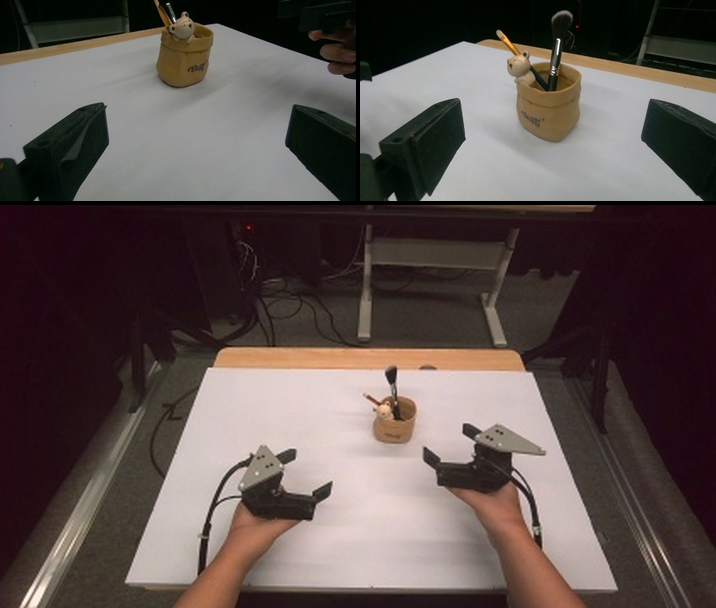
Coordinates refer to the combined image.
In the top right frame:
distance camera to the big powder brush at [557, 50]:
0.224 metres
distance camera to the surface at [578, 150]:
0.219 metres
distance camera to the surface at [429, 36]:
1.129 metres
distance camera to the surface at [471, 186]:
0.193 metres
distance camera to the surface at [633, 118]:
0.253 metres
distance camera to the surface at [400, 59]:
1.003 metres
